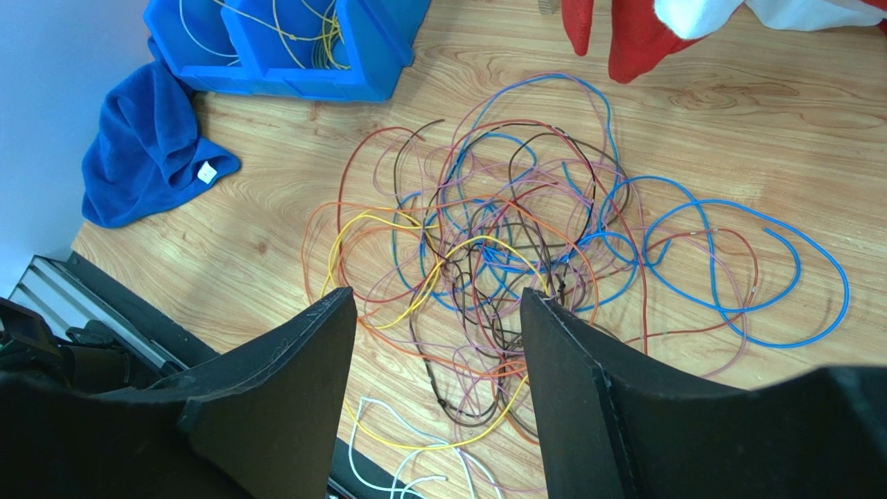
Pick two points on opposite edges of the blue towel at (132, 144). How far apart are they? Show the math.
True span ≈ 16.5 cm
Opposite edges: (103, 102), (175, 207)
Apparent span = sqrt((175 - 103)^2 + (207 - 102)^2) = 127 px
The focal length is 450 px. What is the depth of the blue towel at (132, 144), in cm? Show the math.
Distance = focal length * true span / apparent span = 450 * 16.5 / 127 = 58.5 cm
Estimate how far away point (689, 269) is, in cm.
31.0
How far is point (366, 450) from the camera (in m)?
0.364
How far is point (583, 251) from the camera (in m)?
0.341
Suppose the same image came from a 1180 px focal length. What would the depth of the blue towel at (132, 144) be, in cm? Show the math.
Distance = focal length * true span / apparent span = 1180 * 16.5 / 127 = 153.3 cm
